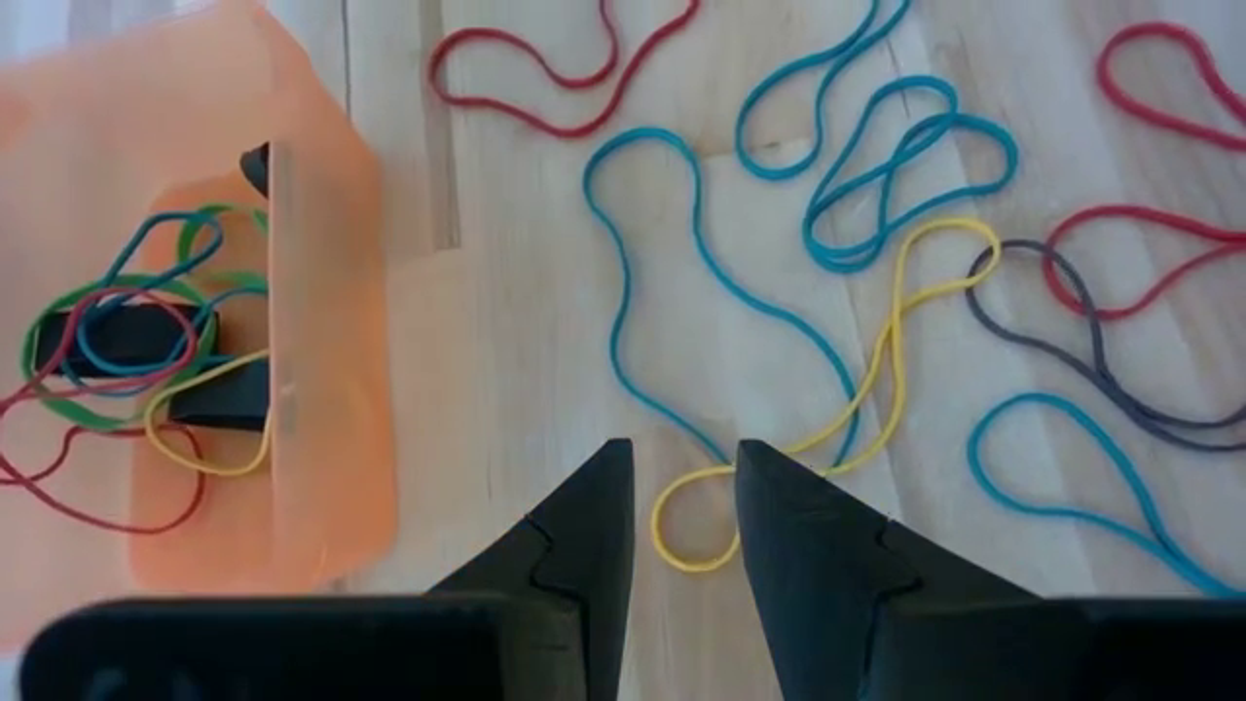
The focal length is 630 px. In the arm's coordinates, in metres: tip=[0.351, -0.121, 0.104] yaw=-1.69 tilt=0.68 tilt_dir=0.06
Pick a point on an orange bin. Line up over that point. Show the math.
Orange bin: at (137, 113)
Spot straight below the gripper: (705, 511)
Offset right in the picture ≈ -0.201 m
Offset up in the picture ≈ 0.140 m
Picture right, in the arm's axes = (cos(yaw), sin(yaw)) = (cos(-1.69), sin(-1.69)) = (-0.119, -0.993)
Picture up, in the arm's axes = (-sin(yaw), cos(yaw)) = (0.993, -0.119)
Move = offset right × picture right + offset up × picture up = -0.201 × (-0.119, -0.993) + 0.140 × (0.993, -0.119) = (0.163, 0.183) m
Target = tip + move = (0.351, -0.121) + (0.163, 0.183) = (0.514, 0.062) m
Length of the move = √(0.163² + 0.183²) = 0.245 m
Lined up already (within 0.02 m)? 0.245 ≥ 0.02, so no
